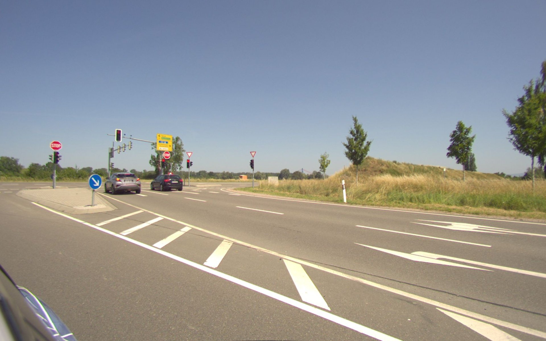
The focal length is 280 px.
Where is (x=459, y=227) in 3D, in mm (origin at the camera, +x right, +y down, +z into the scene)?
(4925, 1451, 7309)

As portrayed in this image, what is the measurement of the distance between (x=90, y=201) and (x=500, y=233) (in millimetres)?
15928

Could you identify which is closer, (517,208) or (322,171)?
(517,208)

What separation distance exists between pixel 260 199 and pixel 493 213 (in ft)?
33.9

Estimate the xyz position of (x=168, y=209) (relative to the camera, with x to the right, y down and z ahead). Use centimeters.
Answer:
(-428, 164, 1209)

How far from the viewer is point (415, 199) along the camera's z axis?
14.4m

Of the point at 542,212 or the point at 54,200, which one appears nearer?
the point at 542,212

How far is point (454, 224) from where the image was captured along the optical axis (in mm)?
7715

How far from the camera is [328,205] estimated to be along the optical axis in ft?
42.1

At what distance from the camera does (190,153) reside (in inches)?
1488

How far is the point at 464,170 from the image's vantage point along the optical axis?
947 inches

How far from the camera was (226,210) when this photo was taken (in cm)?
1136

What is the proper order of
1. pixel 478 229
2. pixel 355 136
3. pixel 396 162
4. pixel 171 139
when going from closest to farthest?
pixel 478 229 → pixel 355 136 → pixel 171 139 → pixel 396 162

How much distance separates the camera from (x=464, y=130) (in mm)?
23814

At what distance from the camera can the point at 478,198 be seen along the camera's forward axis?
12.3m

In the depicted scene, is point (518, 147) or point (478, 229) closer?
point (478, 229)

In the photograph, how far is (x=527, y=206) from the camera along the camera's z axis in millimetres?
10916

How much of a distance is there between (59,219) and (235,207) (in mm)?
6175

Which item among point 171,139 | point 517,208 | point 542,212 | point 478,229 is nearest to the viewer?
point 478,229

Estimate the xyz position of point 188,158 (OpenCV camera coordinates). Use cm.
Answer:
(-1057, -139, 3731)

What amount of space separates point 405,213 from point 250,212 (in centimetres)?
551

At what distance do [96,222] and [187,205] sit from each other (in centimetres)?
453

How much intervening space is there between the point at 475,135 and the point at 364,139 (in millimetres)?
10103
